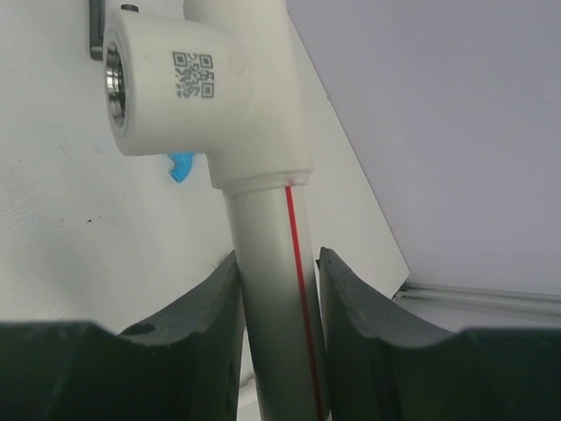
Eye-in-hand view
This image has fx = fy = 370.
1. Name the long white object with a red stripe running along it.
a plastic pipe
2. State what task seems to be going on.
The gripper seems to be handling a plastic pipe with a fitting on it.
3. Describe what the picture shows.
Black gripper fingers are around a white pipe with a red stripe, which is joined to a white fitting that has a QR code and a metal-lined opening, above a pale surface.
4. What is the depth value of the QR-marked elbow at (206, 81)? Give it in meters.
0.093 m
